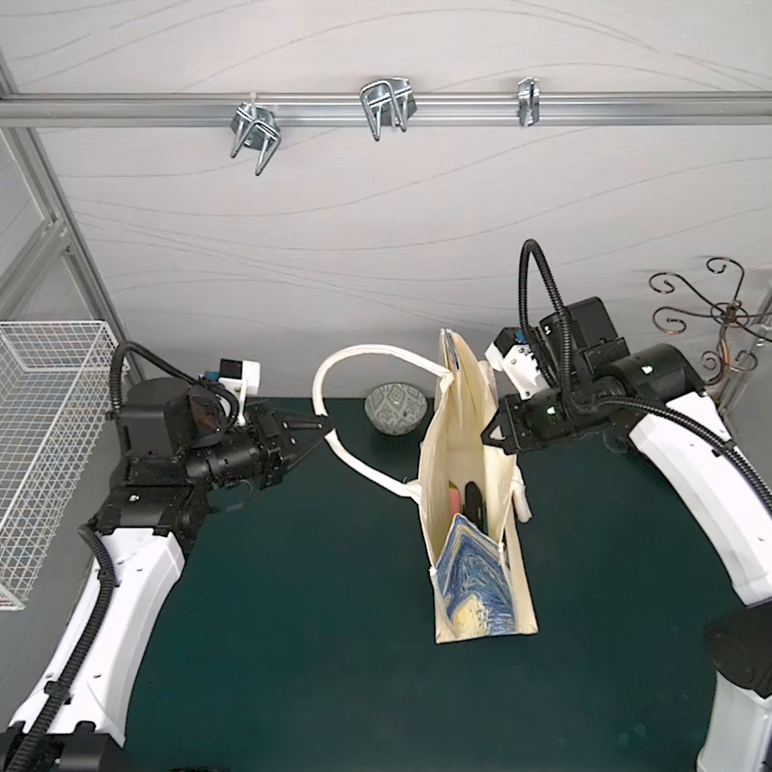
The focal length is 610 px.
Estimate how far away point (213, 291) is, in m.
1.06
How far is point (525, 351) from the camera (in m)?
0.71
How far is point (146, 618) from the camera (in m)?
0.50
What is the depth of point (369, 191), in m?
0.94
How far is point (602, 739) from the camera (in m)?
0.83
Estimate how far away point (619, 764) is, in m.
0.82
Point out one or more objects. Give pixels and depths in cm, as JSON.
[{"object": "copper jewelry stand black base", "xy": [734, 312], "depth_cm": 91.2}]
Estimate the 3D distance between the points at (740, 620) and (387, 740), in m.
0.52
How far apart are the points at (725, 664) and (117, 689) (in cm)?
50.3
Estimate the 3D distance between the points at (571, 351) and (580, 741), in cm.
54.0
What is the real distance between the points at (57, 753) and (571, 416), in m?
0.53
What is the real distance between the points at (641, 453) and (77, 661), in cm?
48.9
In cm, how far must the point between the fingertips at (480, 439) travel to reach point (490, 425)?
3.6
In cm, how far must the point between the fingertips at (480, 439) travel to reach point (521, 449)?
11.2
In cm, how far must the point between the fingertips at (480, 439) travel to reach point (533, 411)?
12.2
